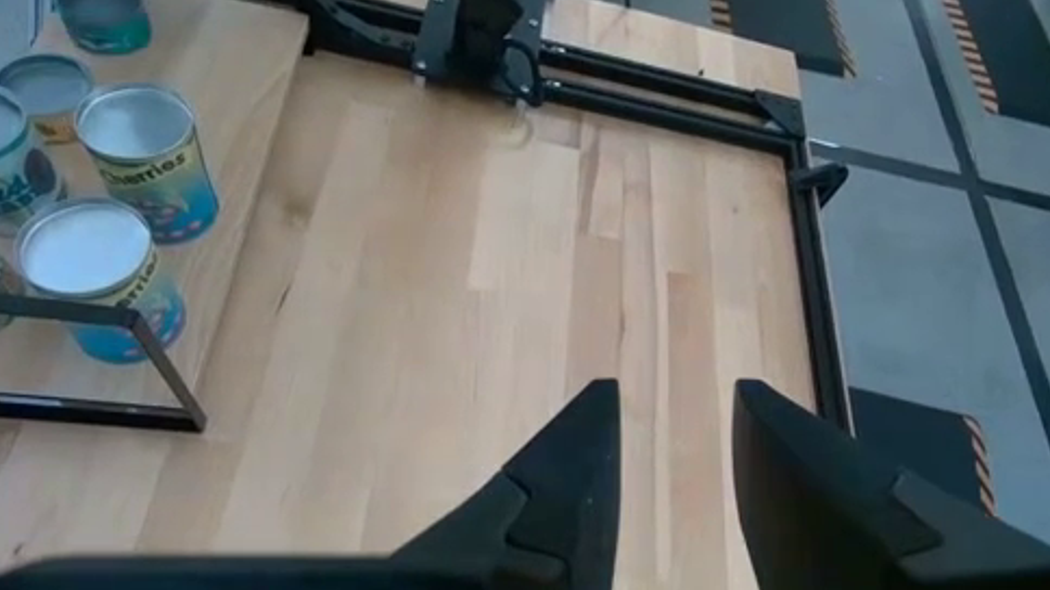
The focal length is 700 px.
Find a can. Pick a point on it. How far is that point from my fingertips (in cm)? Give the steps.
Where the fingertips would meet: at (665, 415), depth ≈ 10.9 cm
Can: at (133, 118), depth ≈ 46.3 cm
Forward = object depth - fingertip depth = 46.3 - 10.9 = 35.4 cm
Right of the fingertips ≈ -32.0 cm
Down from the fingertips ≈ -13.7 cm
Distance = √(forward² + right² + down²) = √(35.4² + (-32.0)² + (-13.7)²) = 49.6 cm
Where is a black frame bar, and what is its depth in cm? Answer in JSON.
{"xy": [775, 137], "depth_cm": 81.5}
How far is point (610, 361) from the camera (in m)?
0.628
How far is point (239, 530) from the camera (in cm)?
48.3
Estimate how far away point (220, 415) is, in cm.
51.7
